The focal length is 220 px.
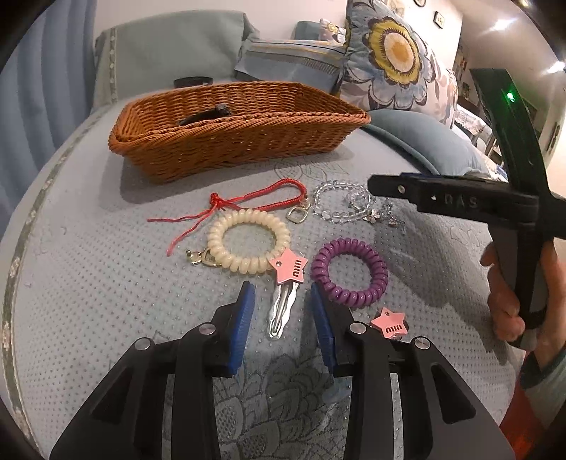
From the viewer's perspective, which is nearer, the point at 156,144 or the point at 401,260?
the point at 156,144

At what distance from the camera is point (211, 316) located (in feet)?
0.367

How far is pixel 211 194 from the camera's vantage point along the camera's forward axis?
0.577 feet

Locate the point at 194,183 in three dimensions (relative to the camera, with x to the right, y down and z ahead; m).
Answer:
(-0.083, -0.048, 0.190)

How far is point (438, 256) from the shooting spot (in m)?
0.166

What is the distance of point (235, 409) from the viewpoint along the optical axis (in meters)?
0.080

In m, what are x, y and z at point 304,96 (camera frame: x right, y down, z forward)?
(0.036, -0.231, 0.311)

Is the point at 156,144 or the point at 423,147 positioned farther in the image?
the point at 423,147

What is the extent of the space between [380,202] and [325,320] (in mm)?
163

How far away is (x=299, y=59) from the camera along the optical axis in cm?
52.8

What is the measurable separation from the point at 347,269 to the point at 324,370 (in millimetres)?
71

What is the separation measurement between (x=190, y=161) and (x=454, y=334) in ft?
0.872

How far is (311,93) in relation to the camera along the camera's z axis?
0.972 feet

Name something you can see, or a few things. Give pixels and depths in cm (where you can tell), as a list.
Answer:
- pink star (284, 289): 12.7 cm
- purple coil bracelet (350, 272)
- cream coil bracelet (247, 241)
- wicker basket (226, 141): 17.4 cm
- red cord bracelet (268, 197)

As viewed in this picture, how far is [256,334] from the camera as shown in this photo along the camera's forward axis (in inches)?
4.29

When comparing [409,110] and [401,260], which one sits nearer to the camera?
[401,260]

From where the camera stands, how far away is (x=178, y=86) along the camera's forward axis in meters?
0.708

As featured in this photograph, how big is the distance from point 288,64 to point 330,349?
788mm
